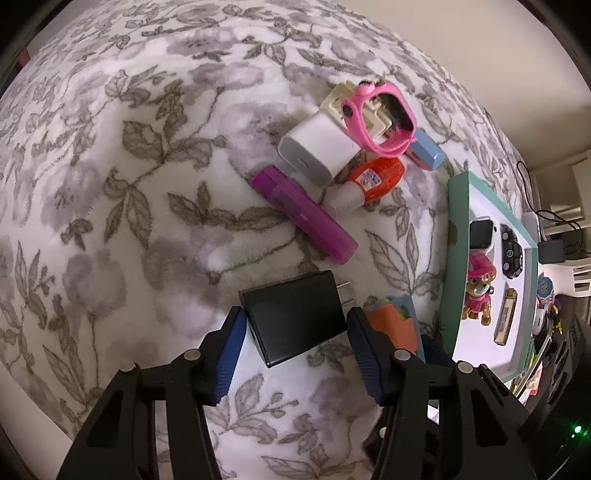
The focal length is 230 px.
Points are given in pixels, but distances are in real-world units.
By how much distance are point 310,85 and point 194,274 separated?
0.607ft

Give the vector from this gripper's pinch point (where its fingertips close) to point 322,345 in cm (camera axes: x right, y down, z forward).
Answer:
(1.9, 2.7, 1.4)

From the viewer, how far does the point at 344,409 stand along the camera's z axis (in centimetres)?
14.4

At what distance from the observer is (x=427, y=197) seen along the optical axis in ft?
0.602

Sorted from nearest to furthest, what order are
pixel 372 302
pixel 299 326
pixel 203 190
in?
pixel 299 326 → pixel 203 190 → pixel 372 302

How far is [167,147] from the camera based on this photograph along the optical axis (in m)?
0.129

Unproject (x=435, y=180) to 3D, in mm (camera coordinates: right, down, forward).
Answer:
(143, -74, 190)

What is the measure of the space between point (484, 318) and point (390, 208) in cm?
14.7

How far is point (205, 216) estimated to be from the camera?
5.25 inches

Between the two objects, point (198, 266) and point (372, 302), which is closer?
point (198, 266)

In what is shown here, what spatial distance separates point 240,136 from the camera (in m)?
0.144

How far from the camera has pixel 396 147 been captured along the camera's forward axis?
138mm

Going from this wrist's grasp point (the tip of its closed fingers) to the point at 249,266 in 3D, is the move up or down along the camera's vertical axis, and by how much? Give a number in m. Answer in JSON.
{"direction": "up", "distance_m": 0.027}

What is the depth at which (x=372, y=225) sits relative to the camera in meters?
0.163

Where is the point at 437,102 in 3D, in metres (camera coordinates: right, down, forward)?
(0.197, -0.208, 0.213)

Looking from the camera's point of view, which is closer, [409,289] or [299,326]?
[299,326]

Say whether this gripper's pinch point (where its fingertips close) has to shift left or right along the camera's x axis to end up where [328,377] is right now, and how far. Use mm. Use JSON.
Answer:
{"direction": "right", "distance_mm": 24}

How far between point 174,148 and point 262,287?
0.377 feet

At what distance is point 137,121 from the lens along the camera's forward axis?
123 mm

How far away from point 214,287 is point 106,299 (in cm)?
7.9

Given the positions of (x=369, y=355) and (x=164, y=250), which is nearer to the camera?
(x=369, y=355)

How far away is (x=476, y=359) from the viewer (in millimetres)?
189

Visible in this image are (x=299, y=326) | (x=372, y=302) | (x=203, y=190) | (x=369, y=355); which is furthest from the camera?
(x=372, y=302)

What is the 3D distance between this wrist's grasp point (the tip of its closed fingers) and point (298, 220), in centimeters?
5.7

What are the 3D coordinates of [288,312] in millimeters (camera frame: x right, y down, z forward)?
(-3, 30, 113)

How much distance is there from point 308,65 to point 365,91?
11.1cm

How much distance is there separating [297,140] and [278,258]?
0.075 metres
